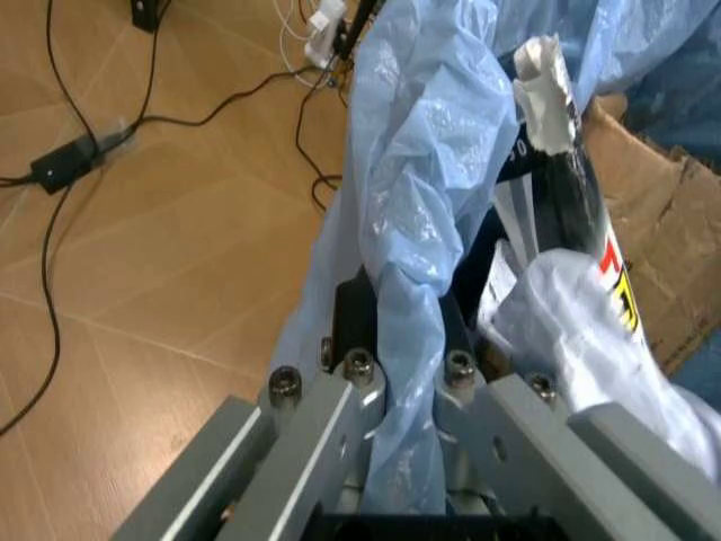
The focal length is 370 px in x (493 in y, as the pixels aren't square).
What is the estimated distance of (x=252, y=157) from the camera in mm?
1003

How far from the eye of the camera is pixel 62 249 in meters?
0.749

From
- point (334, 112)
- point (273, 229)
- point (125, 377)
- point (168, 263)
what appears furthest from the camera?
point (334, 112)

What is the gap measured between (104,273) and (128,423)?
9.73 inches

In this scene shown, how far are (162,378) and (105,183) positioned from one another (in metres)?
0.374

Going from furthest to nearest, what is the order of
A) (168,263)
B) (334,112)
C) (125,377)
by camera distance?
(334,112)
(168,263)
(125,377)

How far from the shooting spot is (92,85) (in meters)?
0.897

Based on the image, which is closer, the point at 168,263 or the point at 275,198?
the point at 168,263

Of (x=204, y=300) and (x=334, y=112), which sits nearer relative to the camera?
(x=204, y=300)

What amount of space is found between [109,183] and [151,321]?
0.906 ft

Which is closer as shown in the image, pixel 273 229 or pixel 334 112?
pixel 273 229

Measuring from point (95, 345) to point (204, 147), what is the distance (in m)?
0.446

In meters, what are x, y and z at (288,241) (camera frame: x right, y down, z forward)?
(-0.185, -0.060, 0.954)

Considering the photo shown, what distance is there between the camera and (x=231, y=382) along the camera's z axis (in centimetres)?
78.1

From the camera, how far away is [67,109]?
0.852 meters

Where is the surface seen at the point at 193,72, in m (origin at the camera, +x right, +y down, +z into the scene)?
(-0.473, -0.424, 1.027)

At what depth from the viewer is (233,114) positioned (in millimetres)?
1031

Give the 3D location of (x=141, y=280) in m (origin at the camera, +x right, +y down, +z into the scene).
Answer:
(-0.474, 0.012, 0.786)

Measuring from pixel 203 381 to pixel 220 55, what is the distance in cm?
73.9

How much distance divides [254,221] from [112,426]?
1.481ft

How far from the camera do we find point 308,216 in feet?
3.292

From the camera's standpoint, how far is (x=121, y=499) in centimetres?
64.7

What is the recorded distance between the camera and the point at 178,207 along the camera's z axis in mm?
873
